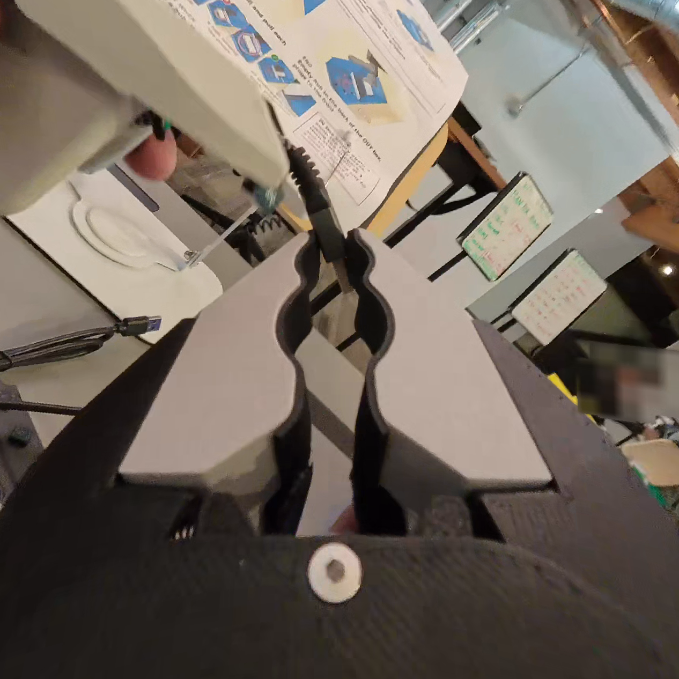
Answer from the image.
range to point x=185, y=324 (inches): 3.6
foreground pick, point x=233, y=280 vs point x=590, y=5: point x=233, y=280
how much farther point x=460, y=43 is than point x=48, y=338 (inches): 128.3
